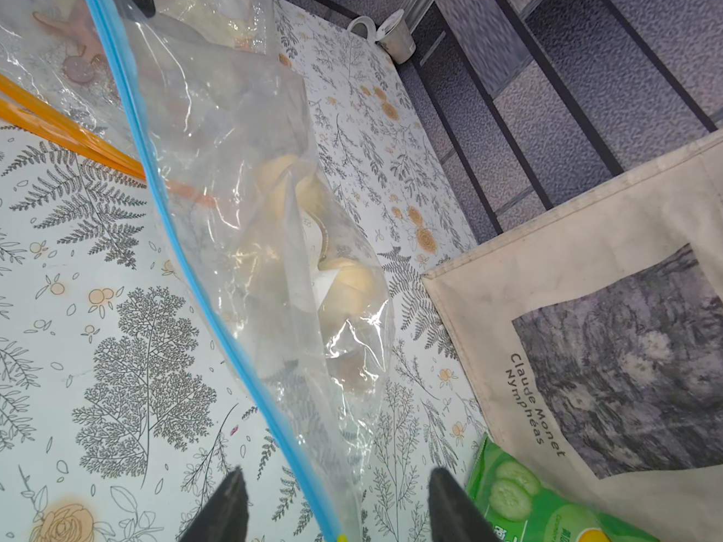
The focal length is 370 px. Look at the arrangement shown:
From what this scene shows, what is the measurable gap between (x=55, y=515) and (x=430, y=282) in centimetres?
42.5

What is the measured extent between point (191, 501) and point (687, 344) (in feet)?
1.246

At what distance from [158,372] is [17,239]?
133mm

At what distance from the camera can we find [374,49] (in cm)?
77.1

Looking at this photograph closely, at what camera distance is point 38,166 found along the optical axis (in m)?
0.275

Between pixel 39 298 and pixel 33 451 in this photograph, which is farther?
pixel 39 298

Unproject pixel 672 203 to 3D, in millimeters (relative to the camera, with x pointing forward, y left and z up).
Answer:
(343, -268, 55)

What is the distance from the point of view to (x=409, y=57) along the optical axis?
0.808 metres

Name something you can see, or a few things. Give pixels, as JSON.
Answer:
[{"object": "pear", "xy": [351, 284]}]

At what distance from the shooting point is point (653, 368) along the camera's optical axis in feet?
1.044

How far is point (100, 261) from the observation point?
10.69 inches

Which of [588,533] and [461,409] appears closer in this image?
[588,533]

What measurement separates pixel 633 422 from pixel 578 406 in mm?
43

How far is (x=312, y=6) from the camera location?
0.714 meters

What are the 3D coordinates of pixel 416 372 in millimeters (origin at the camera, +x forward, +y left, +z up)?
(421, -61, -108)

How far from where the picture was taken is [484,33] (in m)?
0.686

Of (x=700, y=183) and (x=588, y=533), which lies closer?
(x=588, y=533)

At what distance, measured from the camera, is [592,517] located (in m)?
0.332
